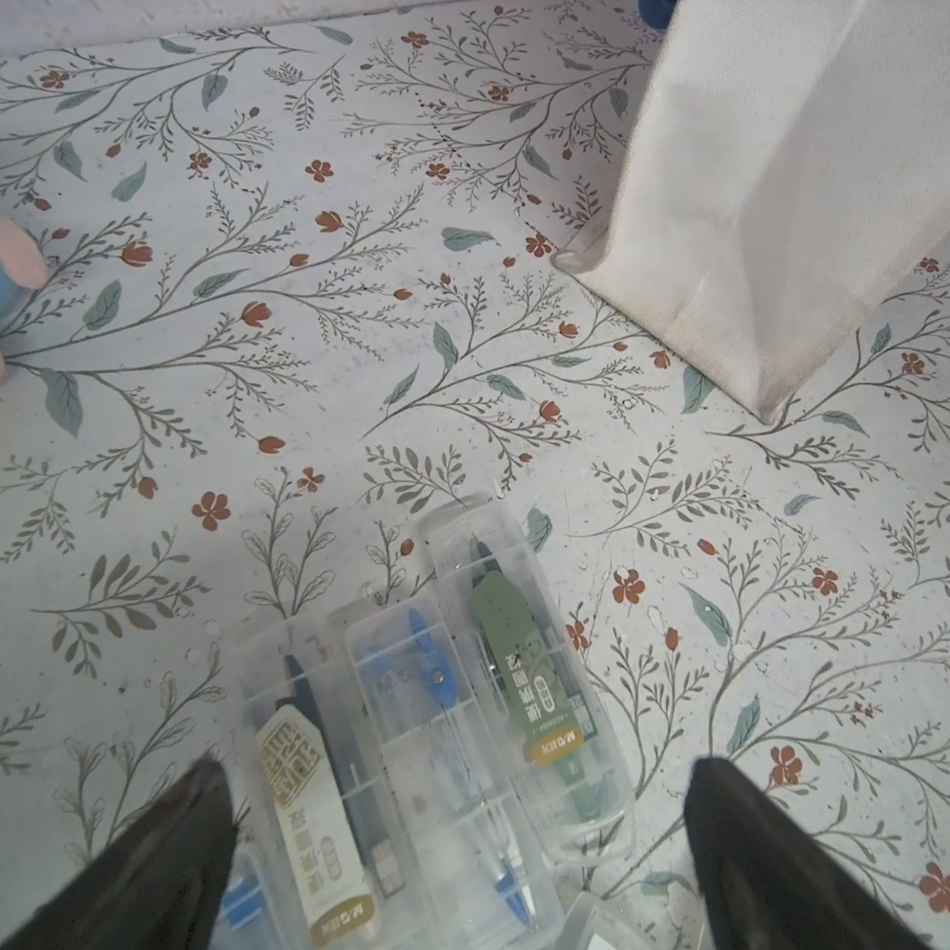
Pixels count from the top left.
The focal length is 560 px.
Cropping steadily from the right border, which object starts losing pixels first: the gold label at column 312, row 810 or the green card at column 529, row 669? the green card
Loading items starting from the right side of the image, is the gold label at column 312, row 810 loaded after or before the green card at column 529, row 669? after
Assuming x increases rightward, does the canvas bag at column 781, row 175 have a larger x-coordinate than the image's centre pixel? yes
